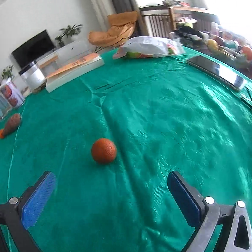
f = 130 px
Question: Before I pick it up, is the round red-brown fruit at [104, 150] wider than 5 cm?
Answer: No.

